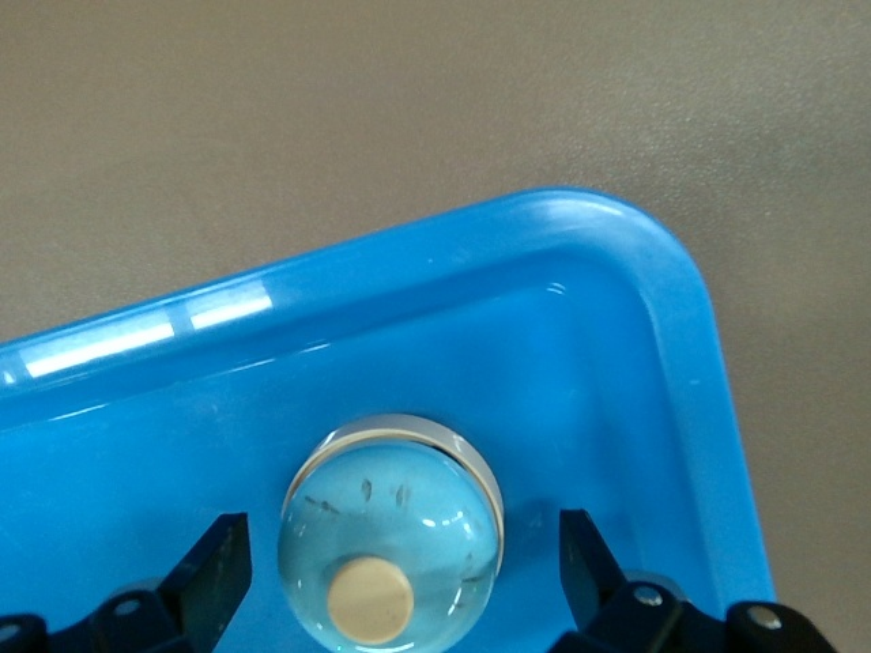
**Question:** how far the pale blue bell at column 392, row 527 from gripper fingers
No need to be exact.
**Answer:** The pale blue bell at column 392, row 527 sits 43 millimetres from the gripper's fingertips.

